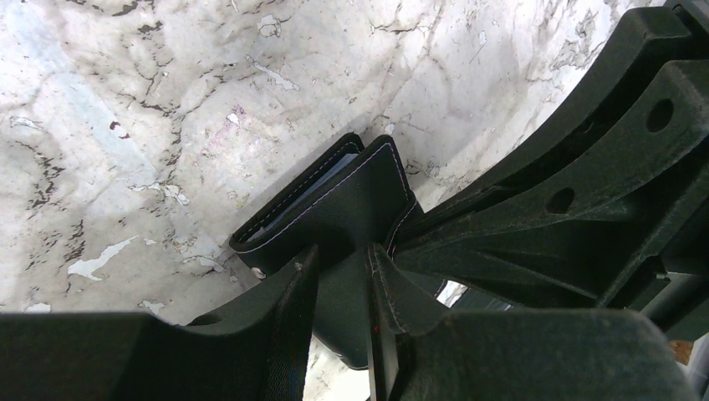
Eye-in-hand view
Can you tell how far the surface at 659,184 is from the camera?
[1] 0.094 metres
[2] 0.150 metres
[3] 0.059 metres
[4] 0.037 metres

[1] 0.094 metres

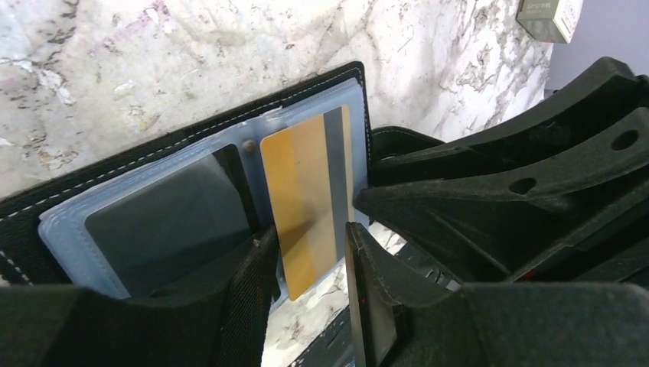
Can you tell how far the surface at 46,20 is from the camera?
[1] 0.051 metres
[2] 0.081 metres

[2] 0.081 metres

